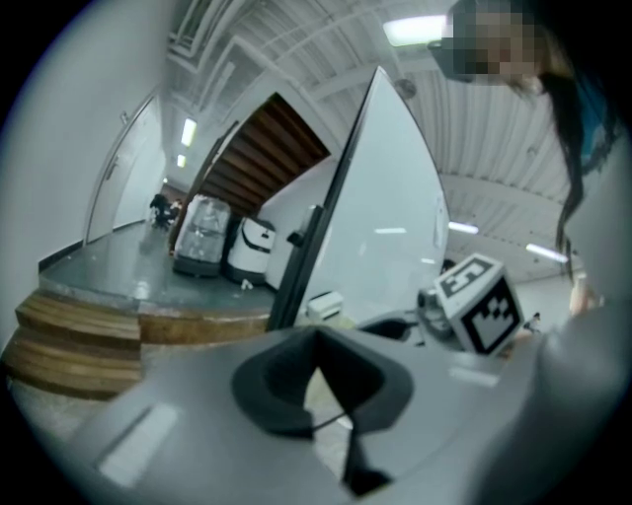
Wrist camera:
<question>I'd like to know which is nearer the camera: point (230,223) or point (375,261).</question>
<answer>point (375,261)</answer>
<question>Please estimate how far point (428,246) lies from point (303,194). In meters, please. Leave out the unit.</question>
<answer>2.22</answer>
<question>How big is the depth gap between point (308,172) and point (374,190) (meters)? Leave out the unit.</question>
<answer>2.19</answer>
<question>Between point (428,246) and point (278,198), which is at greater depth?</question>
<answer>point (278,198)</answer>
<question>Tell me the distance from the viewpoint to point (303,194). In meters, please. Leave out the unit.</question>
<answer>2.47</answer>
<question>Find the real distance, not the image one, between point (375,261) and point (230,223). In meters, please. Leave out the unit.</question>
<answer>2.55</answer>
